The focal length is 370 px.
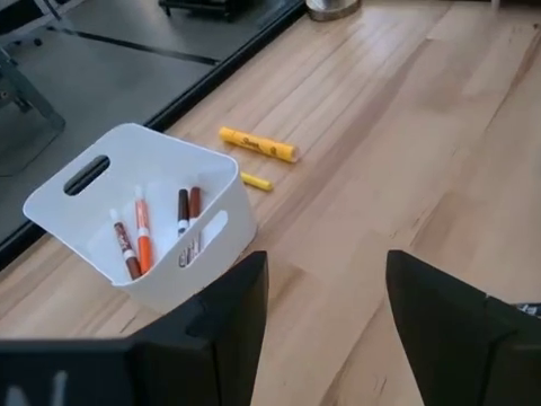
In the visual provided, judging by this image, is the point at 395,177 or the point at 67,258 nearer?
the point at 395,177

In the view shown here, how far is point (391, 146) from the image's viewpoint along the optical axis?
0.393m

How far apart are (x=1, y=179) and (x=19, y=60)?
1989 millimetres

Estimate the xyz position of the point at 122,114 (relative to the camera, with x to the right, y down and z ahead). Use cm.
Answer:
(-95.6, -57.4, 244.2)

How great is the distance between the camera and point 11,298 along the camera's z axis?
408 millimetres

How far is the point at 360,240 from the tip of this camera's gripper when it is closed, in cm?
22.9

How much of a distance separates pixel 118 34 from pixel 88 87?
2.916 ft

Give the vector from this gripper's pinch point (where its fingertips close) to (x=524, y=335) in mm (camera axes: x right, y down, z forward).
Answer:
(23, 1, -53)

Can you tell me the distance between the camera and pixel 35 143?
2.486 meters

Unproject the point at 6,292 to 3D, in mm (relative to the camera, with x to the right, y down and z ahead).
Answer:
(-287, 98, 415)

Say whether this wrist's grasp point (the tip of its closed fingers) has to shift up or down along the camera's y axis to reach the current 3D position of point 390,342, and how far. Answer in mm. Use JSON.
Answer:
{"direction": "down", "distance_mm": 84}

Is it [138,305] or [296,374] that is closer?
[296,374]

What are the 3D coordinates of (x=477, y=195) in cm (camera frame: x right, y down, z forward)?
(19.1, -0.7, 32.2)

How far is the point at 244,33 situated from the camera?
276.3 cm

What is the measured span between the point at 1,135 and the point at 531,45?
316.2 cm

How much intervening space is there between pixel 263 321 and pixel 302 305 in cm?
21.7

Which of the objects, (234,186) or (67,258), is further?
(67,258)

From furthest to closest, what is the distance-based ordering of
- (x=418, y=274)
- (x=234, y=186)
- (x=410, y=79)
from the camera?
(x=410, y=79) → (x=234, y=186) → (x=418, y=274)

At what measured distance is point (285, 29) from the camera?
2.126ft

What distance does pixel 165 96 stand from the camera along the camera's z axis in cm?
245.3

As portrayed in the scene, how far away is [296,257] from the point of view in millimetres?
337

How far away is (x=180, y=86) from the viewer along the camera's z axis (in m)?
2.491

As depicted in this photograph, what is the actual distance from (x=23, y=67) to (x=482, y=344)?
14.256ft

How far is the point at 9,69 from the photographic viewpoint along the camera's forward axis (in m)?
2.381

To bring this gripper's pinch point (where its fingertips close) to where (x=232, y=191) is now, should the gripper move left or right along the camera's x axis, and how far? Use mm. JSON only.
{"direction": "left", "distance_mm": 50}

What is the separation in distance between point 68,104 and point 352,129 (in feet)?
9.395

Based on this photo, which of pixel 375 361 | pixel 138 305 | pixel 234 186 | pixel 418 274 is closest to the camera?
pixel 418 274
